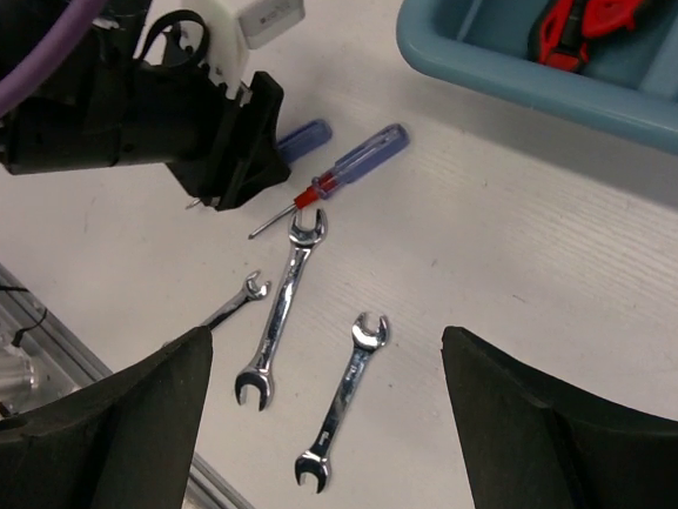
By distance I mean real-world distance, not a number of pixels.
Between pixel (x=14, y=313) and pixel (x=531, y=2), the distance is 62.7 cm.
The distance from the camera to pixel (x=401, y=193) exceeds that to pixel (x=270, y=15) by 9.5 cm.
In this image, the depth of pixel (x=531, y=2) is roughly 29.7 cm.
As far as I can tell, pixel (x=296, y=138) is 37.5 cm from the camera.
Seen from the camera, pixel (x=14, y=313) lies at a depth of 55.5 cm.
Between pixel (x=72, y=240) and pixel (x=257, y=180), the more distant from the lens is pixel (x=72, y=240).
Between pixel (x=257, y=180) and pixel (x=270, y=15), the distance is 12.8 cm.
